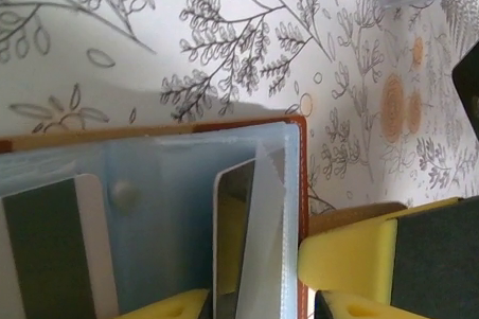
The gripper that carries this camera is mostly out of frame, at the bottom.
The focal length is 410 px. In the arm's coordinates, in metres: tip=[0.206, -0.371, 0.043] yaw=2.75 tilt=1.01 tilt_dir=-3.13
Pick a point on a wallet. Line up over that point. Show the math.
Wallet: at (51, 235)
Where the gripper would land: (229, 296)
Error right in the picture ≈ -0.037 m
Error up in the picture ≈ 0.024 m
Picture right, in the arm's axes = (cos(yaw), sin(yaw)) = (cos(2.75), sin(2.75)) = (-0.924, 0.382)
Picture up, in the arm's axes = (-sin(yaw), cos(yaw)) = (-0.382, -0.924)
Move = error right × picture right + error up × picture up = -0.037 × (-0.924, 0.382) + 0.024 × (-0.382, -0.924) = (0.025, -0.036) m
Goal = tip + move = (0.206, -0.371) + (0.025, -0.036) = (0.231, -0.407) m
Length of the move = √(0.025² + (-0.036)²) = 0.044 m
Lined up before moving (within 0.02 m)? 0.044 ≥ 0.02, so no
